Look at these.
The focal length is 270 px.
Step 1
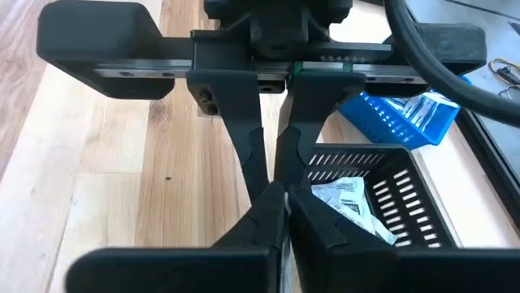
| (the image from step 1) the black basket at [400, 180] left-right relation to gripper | right |
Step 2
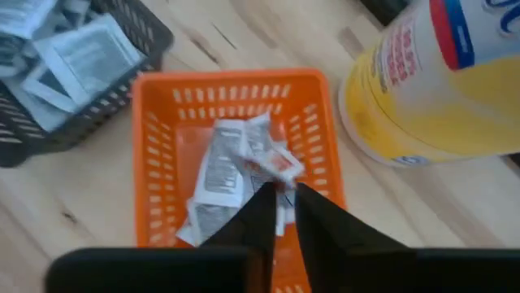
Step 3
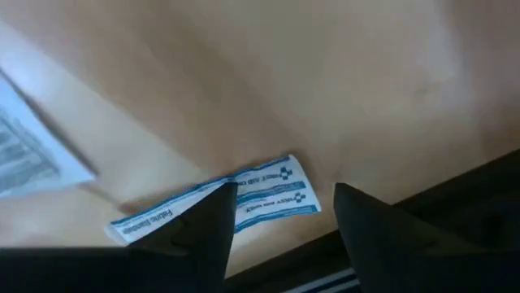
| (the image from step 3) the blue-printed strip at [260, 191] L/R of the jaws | left |
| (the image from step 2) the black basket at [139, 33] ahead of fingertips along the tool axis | 9.9 cm |
